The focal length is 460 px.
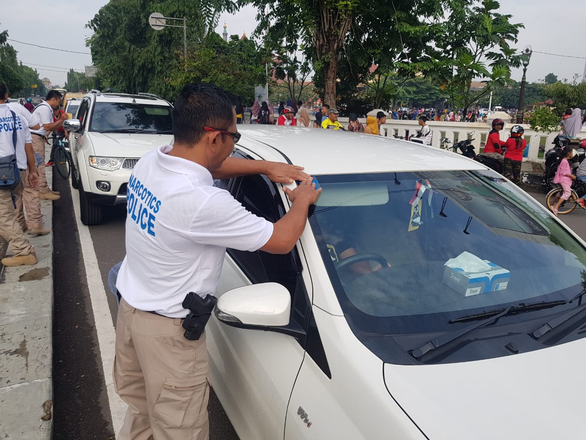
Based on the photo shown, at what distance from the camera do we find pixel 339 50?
13.4m

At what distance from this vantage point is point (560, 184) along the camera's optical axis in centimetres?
826

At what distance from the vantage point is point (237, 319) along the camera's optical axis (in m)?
1.65

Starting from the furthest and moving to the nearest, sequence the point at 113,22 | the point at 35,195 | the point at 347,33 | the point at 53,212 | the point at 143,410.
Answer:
the point at 113,22
the point at 347,33
the point at 53,212
the point at 35,195
the point at 143,410

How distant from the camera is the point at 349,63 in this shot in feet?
51.4

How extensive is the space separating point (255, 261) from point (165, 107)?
6359 mm

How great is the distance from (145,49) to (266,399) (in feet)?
81.8

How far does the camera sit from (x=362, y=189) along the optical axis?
2.10 metres

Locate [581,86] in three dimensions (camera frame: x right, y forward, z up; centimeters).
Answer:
(1201, 1894, 553)

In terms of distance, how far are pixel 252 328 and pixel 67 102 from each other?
19.0 m

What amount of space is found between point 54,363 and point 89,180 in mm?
3266

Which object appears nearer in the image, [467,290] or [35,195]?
[467,290]

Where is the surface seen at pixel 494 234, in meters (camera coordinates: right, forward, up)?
(0.98, 2.22, -0.07)

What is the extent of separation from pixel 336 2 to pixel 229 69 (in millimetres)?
4256

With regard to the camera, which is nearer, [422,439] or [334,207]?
[422,439]

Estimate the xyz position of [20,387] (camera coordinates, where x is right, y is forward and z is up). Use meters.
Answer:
(-1.65, 2.76, -1.01)

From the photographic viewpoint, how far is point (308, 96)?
70562mm

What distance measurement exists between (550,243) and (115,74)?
26.9 m

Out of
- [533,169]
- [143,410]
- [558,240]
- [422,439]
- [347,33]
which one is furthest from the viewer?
[347,33]

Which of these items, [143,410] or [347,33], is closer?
[143,410]

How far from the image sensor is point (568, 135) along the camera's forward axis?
12.1 m

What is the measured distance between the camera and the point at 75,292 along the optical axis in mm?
4445

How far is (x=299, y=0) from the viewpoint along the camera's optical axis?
11.8 meters
